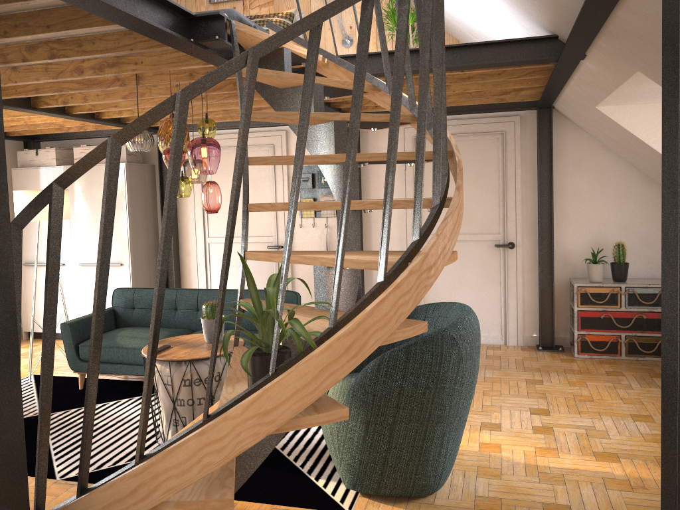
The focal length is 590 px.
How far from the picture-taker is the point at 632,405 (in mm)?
4262

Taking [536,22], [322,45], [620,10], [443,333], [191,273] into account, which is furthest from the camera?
[191,273]

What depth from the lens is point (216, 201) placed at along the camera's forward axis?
13.6ft

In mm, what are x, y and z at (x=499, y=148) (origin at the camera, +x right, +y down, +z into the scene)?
(1594, -814, 5874)

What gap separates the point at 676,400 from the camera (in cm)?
122

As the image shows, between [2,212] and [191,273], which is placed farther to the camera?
[191,273]

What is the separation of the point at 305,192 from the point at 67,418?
3205mm

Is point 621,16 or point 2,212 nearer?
point 2,212

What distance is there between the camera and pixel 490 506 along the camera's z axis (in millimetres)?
2973

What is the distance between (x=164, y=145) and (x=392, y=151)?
93.1 inches

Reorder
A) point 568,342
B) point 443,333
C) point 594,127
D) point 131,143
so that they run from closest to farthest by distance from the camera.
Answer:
point 443,333 < point 131,143 < point 594,127 < point 568,342

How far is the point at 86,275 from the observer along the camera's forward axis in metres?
6.59

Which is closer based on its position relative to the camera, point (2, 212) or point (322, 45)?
point (2, 212)

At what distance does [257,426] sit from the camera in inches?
72.4

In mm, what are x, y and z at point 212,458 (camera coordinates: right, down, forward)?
(-394, 707, 1821)

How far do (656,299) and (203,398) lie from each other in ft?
13.2

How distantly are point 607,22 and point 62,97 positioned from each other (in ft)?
13.2

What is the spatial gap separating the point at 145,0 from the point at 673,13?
83.9 inches

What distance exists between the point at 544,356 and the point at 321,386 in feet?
13.8

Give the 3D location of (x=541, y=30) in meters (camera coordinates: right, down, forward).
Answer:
(1.24, -1.23, 3.63)

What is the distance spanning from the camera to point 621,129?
14.9 feet

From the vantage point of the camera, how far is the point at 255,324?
205 cm

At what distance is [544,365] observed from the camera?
17.3 feet
